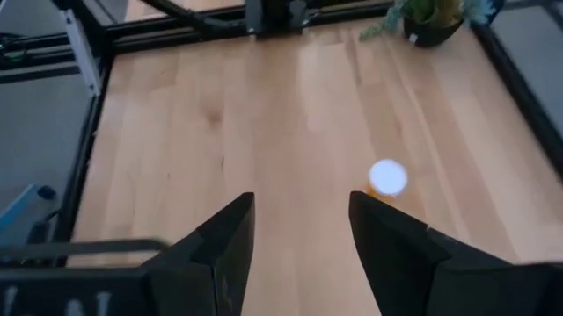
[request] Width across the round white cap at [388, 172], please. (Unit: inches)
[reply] 1.8 inches
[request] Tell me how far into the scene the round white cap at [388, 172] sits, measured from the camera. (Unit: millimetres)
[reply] 358 millimetres
